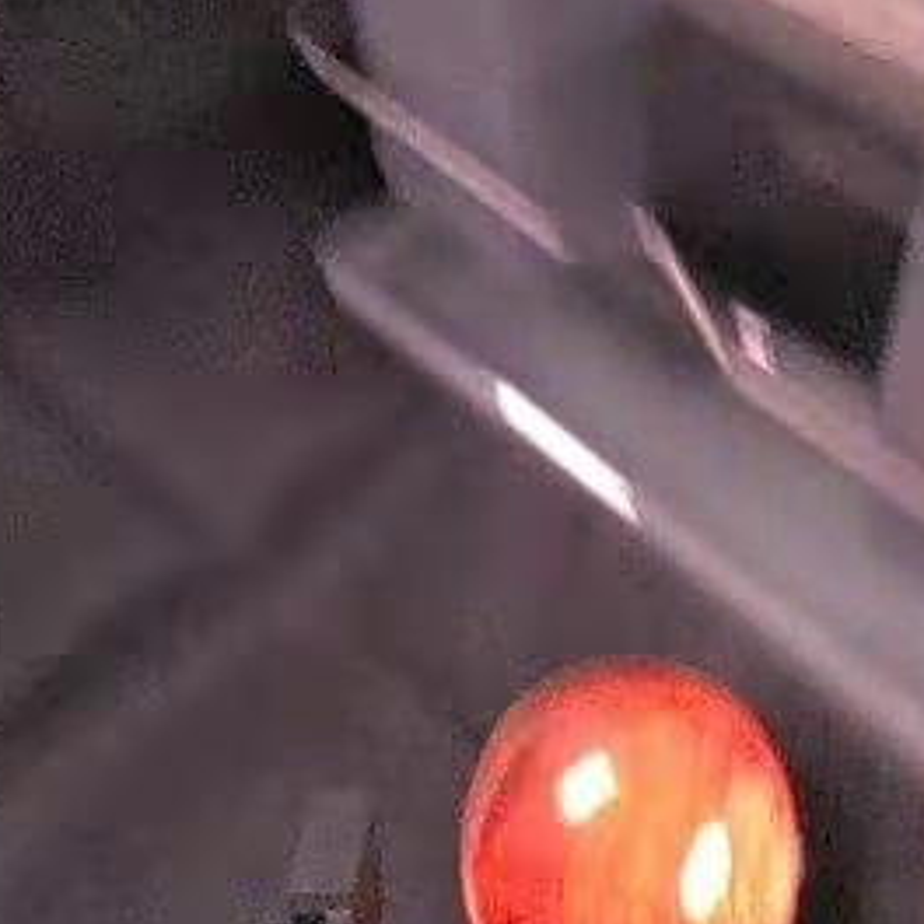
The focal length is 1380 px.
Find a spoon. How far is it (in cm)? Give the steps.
Position in the image: (628, 817)
Edge pixels: (466, 906), (799, 864)
Apparent size = √((799 − 466)² + (906 − 864)²) = 336 px
Actual size ≈ 6.1 cm
Distance from the camera = focal length × actual size ÷ apparent size = 1380 × 6.1 ÷ 336 = 25.1 cm
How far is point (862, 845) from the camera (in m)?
0.273
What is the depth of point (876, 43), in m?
0.189
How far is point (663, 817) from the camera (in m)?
0.252
